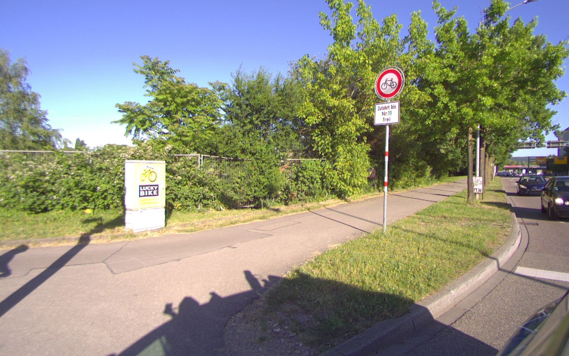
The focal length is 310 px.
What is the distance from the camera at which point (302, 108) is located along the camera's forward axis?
12023 mm

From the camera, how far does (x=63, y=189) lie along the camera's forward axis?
9.31 meters

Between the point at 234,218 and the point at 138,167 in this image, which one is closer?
the point at 138,167

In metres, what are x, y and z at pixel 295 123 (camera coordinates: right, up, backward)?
(0.56, 2.64, -15.56)

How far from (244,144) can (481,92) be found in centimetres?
946

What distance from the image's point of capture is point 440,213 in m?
10.4

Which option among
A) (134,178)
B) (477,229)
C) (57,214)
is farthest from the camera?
(57,214)

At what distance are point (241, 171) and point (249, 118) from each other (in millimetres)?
1973

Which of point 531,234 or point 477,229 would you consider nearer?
point 477,229

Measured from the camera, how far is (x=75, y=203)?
9.32 meters

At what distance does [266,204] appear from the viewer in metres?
12.2

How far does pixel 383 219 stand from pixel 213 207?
5.64 metres

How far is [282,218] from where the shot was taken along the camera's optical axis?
29.4 feet

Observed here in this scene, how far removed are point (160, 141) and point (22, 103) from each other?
29112 millimetres

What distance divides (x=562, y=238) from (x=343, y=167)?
7638 millimetres

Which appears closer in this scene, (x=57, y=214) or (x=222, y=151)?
(x=57, y=214)

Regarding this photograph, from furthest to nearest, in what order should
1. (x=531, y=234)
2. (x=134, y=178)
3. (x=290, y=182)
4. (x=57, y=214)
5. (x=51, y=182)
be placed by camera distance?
(x=290, y=182) > (x=51, y=182) > (x=57, y=214) > (x=531, y=234) > (x=134, y=178)

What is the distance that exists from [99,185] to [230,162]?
4.37 metres

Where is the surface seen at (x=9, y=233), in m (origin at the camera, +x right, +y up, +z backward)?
(-5.25, -1.02, -5.87)

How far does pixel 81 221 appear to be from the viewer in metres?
7.71

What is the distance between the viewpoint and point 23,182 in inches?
371

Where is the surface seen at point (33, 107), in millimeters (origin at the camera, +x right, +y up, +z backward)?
(-22237, 5977, -27117)

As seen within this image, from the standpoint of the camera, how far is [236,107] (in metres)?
12.2
